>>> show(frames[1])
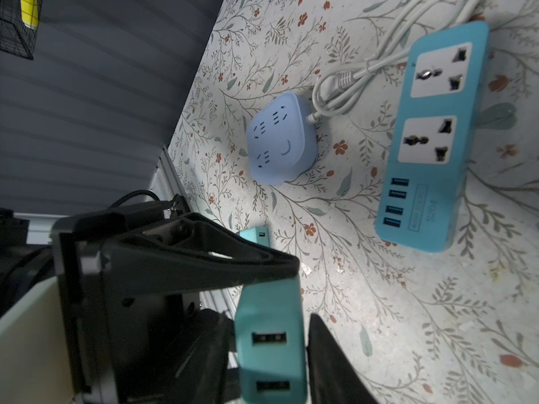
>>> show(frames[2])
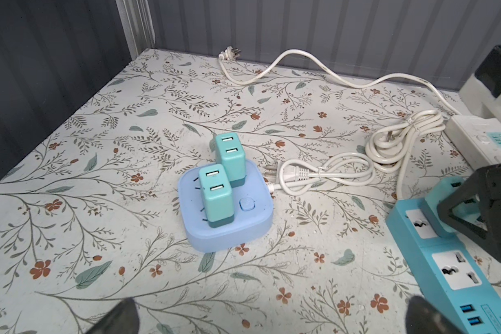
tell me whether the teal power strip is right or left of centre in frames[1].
right
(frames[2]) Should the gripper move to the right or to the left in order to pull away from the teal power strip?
left
